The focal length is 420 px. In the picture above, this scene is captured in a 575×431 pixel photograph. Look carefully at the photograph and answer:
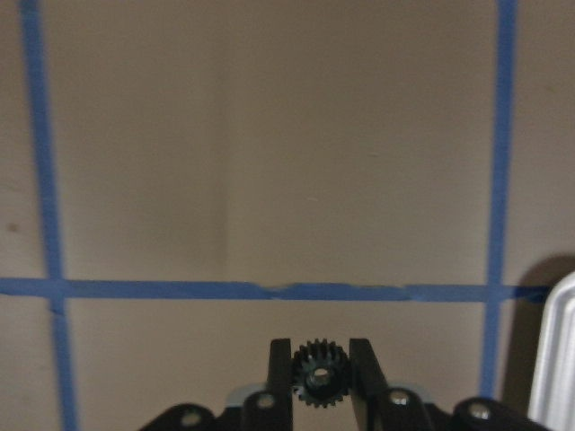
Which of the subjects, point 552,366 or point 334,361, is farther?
point 552,366

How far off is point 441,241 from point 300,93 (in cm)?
11.0

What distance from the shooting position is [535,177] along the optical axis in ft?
0.742

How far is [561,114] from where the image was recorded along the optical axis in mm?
221

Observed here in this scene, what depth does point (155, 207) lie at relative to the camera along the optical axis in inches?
8.58

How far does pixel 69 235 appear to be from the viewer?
218mm

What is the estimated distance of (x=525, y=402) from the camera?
248 mm

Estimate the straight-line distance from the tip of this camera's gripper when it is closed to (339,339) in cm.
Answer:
7.7

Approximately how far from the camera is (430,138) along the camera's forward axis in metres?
0.220

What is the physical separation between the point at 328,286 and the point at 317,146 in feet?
0.250

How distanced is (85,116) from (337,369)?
17.1 cm

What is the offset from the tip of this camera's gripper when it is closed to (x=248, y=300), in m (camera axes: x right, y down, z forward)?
(-0.034, -0.011, 0.068)

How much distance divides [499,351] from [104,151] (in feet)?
0.803

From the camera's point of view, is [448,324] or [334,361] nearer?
[334,361]

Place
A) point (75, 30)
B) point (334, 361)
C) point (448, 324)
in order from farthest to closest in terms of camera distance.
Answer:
point (448, 324) → point (75, 30) → point (334, 361)

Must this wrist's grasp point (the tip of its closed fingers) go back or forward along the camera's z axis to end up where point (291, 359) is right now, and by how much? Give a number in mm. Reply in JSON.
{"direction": "back", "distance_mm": 22}

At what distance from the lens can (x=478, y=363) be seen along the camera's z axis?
24.2cm

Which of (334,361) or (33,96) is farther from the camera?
(33,96)

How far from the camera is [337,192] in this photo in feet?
0.728

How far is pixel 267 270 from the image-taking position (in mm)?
226

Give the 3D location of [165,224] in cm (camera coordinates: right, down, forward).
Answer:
(-6.5, 0.5, 22.0)

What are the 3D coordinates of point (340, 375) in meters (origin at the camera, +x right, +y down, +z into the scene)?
(0.016, 0.051, 0.133)

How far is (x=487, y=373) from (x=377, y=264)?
9.5cm

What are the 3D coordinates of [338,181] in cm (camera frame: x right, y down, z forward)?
(2.6, -1.8, 22.1)

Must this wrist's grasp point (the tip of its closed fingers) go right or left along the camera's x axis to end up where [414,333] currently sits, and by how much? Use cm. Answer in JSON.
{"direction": "right", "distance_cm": 5.9}

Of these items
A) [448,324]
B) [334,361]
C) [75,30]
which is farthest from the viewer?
[448,324]

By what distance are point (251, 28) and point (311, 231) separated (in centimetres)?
10.7
